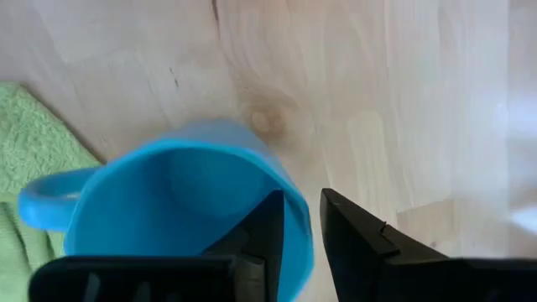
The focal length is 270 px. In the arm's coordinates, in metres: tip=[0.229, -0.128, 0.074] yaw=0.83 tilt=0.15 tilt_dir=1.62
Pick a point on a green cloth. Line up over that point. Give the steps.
Green cloth: pixel (42, 151)
Spot straight below the gripper: (273, 152)
Error right in the picture ~ -0.140 m
Error up in the picture ~ 0.009 m
Picture right, in the arm's axes = (cos(yaw), sin(yaw)) = (cos(0.83), sin(0.83)) = (0.675, 0.738)
Picture up, in the arm's axes = (-sin(yaw), cos(yaw)) = (-0.738, 0.675)
Move = error right * picture right + error up * picture up = -0.140 * (0.675, 0.738) + 0.009 * (-0.738, 0.675) = (-0.101, -0.097) m
Goal = tip + move = (0.229, -0.128) + (-0.101, -0.097) = (0.128, -0.225) m
Length of the move = sqrt((-0.101)**2 + (-0.097)**2) = 0.140 m
Lined up already (within 0.02 m)? 0.140 >= 0.02, so no
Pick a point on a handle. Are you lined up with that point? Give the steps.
Handle: pixel (38, 208)
Spot straight below the gripper: (273, 152)
Error right in the picture ~ -0.096 m
Error up in the picture ~ 0.003 m
Picture right, in the arm's axes = (cos(yaw), sin(yaw)) = (cos(0.83), sin(0.83)) = (0.675, 0.738)
Picture up, in the arm's axes = (-sin(yaw), cos(yaw)) = (-0.738, 0.675)
Move = error right * picture right + error up * picture up = -0.096 * (0.675, 0.738) + 0.003 * (-0.738, 0.675) = (-0.067, -0.069) m
Goal = tip + move = (0.229, -0.128) + (-0.067, -0.069) = (0.162, -0.197) m
Length of the move = sqrt((-0.067)**2 + (-0.069)**2) = 0.096 m
Lined up (within 0.02 m)? 0.096 >= 0.02, so no
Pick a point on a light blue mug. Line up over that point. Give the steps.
Light blue mug: pixel (153, 205)
Spot straight below the gripper: (273, 152)
Error right in the picture ~ -0.069 m
Error up in the picture ~ -0.015 m
Picture right, in the arm's axes = (cos(yaw), sin(yaw)) = (cos(0.83), sin(0.83)) = (0.675, 0.738)
Picture up, in the arm's axes = (-sin(yaw), cos(yaw)) = (-0.738, 0.675)
Move = error right * picture right + error up * picture up = -0.069 * (0.675, 0.738) + (-0.015) * (-0.738, 0.675) = (-0.036, -0.061) m
Goal = tip + move = (0.229, -0.128) + (-0.036, -0.061) = (0.193, -0.189) m
Length of the move = sqrt((-0.036)**2 + (-0.061)**2) = 0.071 m
Lined up already (within 0.02 m)? 0.071 >= 0.02, so no
